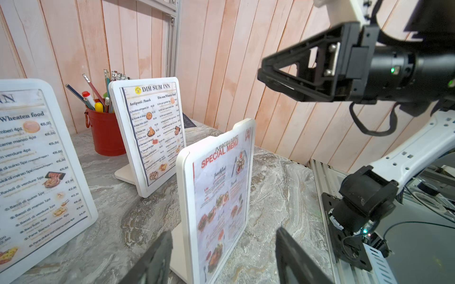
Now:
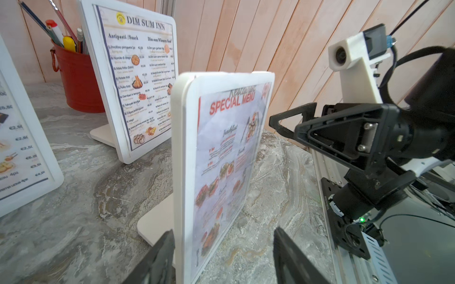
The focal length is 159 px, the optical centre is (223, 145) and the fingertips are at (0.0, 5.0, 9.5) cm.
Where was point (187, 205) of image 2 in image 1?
[192, 231]
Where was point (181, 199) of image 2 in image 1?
[187, 228]
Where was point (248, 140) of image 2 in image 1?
[239, 173]
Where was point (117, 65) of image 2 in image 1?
[136, 123]
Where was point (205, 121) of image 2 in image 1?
[198, 173]
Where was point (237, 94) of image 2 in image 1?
[222, 147]
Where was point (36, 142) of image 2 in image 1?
[81, 189]
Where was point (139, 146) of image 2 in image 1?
[154, 181]
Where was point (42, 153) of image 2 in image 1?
[84, 197]
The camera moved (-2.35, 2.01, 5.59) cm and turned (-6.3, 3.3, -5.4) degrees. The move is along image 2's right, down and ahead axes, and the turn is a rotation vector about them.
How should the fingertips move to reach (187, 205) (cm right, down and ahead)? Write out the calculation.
Same point in image 1: (192, 231)
Lens distortion: small, but non-square pixels can throw off triangulation
Depth by eye ≈ 11.1 cm
Right of the camera ≈ -2.5 cm
Down from the camera ≈ 3.9 cm
Offset = (right, down, depth) − fingertips = (-2.5, 3.9, 11.1) − (0.0, 5.0, 9.5) = (-2.5, -1.1, 1.6) cm
Between the fingers? no
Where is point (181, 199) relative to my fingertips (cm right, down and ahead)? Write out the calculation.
Same point in image 1: (187, 228)
Lens distortion: small
Corrected for the turn = (187, 228) rotated by (6.3, -3.3, 5.4) degrees = (173, 204)
Parallax in x = 173 − 181 = -8 px, too small to triangulate
Depth by eye ≈ 10.7 cm
Right of the camera ≈ -2.8 cm
Down from the camera ≈ 3.4 cm
Offset = (right, down, depth) − fingertips = (-2.8, 3.4, 10.7) − (0.0, 5.0, 9.5) = (-2.8, -1.6, 1.2) cm
Between the fingers? no
